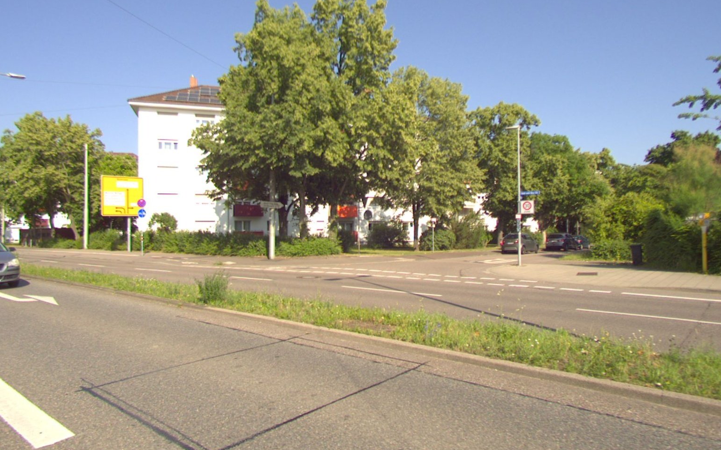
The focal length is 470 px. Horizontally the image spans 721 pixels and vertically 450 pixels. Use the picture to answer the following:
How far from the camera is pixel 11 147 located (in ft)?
151

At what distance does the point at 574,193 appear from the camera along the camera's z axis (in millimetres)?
54808

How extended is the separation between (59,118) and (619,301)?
5609 cm

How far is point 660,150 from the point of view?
4402 cm

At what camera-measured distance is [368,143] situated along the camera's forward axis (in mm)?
23635

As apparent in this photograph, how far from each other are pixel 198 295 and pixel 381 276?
7824 mm

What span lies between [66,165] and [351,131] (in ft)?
113

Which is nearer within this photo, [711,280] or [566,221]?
[711,280]

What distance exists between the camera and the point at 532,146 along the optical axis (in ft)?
176

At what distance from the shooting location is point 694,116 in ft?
86.9

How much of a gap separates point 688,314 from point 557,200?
5079 centimetres

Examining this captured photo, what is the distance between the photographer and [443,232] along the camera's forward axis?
38.2m

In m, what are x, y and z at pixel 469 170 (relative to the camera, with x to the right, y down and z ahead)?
(8.38, -4.04, 36.12)

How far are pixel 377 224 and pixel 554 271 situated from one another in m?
29.1

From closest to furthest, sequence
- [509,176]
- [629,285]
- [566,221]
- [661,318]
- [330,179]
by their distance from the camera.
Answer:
[661,318]
[629,285]
[330,179]
[509,176]
[566,221]

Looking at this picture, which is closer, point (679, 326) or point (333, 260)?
point (679, 326)

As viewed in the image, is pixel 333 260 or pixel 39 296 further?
pixel 333 260

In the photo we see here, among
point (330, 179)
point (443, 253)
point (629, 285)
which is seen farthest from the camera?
point (443, 253)

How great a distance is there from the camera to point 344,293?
37.6ft

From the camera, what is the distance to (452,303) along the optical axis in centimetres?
988

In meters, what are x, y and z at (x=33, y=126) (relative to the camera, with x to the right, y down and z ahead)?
(-31.03, -9.08, 43.42)

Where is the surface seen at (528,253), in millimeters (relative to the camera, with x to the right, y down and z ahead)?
(13612, 2213, 38367)

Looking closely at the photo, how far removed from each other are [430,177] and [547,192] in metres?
17.7
